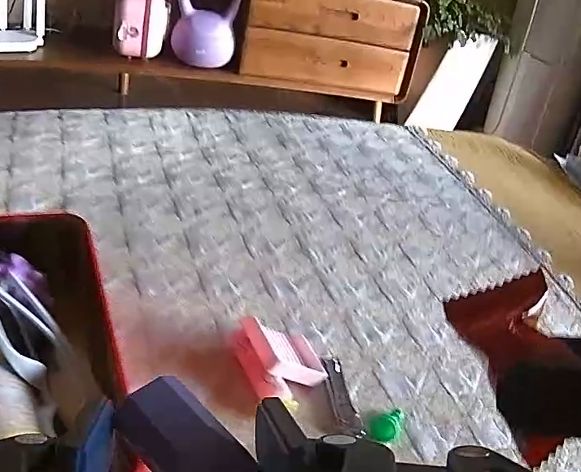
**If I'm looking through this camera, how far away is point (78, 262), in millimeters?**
326 millimeters

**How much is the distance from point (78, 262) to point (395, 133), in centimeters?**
46.4 centimeters

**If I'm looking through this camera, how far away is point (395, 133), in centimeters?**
70.0 centimeters

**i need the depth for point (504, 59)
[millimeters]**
1950 millimeters

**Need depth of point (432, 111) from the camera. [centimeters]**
192.5 centimeters

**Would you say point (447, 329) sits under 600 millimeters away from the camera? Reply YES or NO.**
YES

